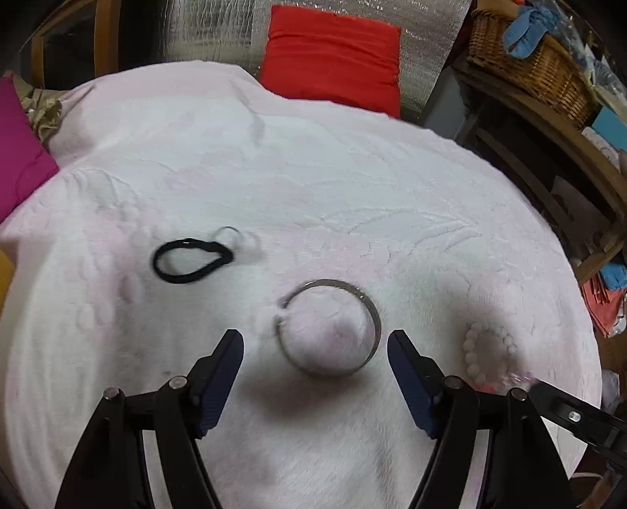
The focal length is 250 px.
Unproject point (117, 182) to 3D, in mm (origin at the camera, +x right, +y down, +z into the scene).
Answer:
(-208, -81, 192)

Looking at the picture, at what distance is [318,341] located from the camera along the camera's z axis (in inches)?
5.35

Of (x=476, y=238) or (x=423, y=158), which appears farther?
(x=423, y=158)

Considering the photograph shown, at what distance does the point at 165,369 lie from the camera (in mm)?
108

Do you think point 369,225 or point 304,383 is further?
point 369,225

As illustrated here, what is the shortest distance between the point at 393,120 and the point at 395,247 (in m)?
0.40

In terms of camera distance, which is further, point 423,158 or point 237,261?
point 423,158

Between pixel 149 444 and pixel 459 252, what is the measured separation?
280 millimetres

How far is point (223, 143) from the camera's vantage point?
0.851 feet

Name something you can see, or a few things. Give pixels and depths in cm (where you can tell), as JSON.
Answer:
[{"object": "red cushion", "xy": [330, 54]}, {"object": "pale pink towel", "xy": [314, 174], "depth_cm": 24.0}, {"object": "wicker basket", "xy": [526, 71]}, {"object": "black hair tie", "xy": [155, 261]}, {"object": "silver bangle", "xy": [370, 311]}, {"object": "white bead bracelet", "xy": [469, 346]}]

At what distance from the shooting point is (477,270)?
19.7 cm

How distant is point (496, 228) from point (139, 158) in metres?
0.47

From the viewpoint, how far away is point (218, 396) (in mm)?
74

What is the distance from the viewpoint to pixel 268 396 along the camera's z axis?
113mm

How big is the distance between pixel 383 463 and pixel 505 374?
123 mm

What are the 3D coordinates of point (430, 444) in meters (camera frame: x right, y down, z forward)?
(0.072, 0.113, 0.102)

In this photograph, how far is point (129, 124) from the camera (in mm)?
281

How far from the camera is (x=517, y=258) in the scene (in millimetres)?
239
